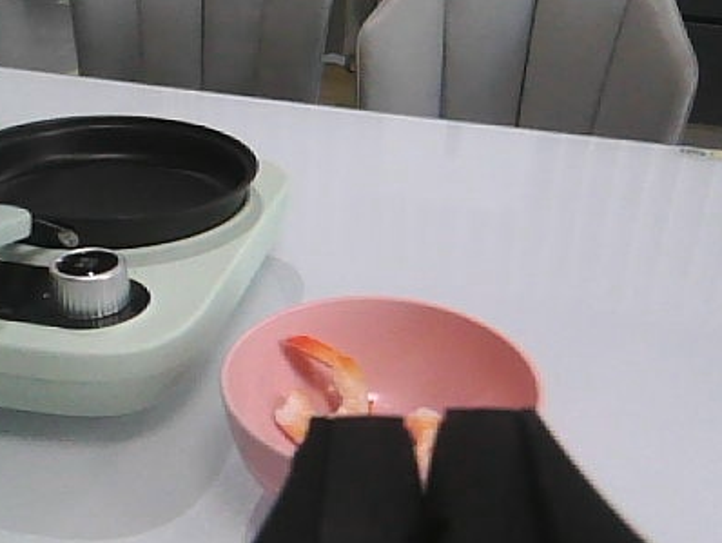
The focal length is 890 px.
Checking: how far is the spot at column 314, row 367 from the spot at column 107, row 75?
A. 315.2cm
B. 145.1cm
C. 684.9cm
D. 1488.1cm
B
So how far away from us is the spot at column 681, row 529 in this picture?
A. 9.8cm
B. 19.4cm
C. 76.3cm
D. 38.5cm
D
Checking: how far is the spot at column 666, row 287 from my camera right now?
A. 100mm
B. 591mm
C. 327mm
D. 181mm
B
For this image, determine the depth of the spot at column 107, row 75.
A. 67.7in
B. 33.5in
A
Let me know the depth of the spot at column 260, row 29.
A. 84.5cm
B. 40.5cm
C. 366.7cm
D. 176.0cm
D
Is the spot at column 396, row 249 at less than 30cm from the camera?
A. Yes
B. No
B
